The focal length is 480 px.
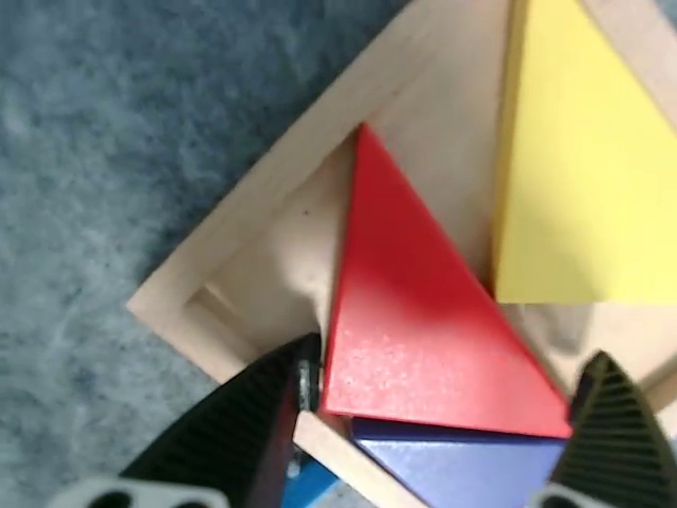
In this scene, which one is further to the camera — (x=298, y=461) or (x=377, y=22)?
(x=298, y=461)

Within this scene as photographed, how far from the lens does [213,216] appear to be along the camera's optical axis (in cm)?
10.5

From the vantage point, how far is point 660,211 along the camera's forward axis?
104mm

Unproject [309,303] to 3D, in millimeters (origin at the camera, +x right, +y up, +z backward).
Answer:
(-10, -12, -116)

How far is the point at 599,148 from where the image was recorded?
0.099m

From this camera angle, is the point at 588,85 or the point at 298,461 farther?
the point at 298,461

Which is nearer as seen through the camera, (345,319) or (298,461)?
(345,319)

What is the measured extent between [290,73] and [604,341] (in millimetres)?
100

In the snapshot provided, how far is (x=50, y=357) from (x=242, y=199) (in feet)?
0.217

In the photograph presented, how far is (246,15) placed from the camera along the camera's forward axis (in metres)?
0.096

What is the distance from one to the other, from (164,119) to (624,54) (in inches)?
3.70

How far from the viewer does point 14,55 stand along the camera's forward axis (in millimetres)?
97

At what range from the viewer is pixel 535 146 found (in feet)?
0.321

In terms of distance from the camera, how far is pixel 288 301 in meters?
0.115

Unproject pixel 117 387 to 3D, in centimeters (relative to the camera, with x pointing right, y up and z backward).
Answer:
(-6.0, -3.4, -12.4)

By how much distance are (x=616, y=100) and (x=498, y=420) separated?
3.07 inches

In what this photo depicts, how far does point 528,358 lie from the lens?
114mm

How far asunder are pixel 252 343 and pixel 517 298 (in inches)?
2.55

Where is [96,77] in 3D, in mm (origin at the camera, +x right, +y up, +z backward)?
(-52, 36, -99)

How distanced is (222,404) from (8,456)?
0.083 metres

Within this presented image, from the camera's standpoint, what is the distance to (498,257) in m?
0.107
